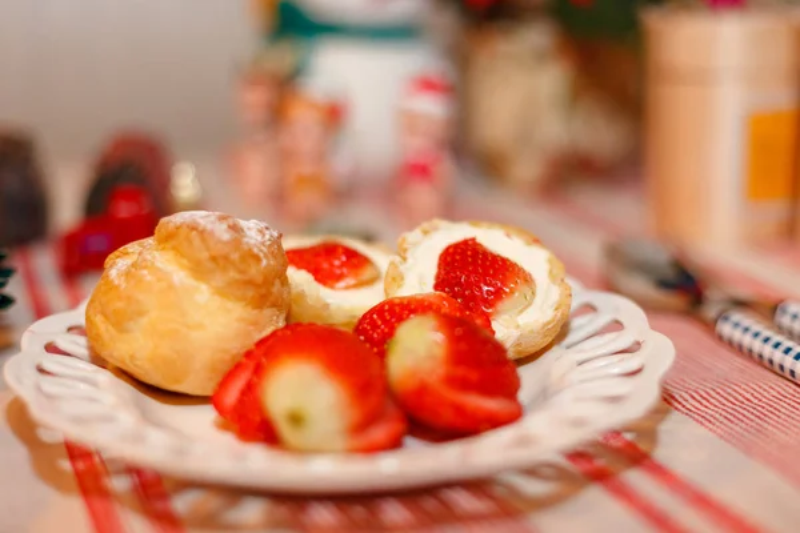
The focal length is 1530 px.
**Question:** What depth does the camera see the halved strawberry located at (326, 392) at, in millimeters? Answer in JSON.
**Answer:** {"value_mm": 407}

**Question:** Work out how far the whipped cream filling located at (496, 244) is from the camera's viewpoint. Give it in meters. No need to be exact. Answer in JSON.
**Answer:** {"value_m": 0.49}

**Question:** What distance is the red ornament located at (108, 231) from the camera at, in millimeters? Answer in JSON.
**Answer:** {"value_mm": 668}

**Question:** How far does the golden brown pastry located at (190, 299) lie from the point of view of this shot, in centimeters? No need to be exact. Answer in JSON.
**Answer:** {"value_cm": 44}

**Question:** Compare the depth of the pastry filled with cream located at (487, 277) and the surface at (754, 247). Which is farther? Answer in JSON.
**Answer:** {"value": "surface at (754, 247)"}

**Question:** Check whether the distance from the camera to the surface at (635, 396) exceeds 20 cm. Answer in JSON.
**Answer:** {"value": true}

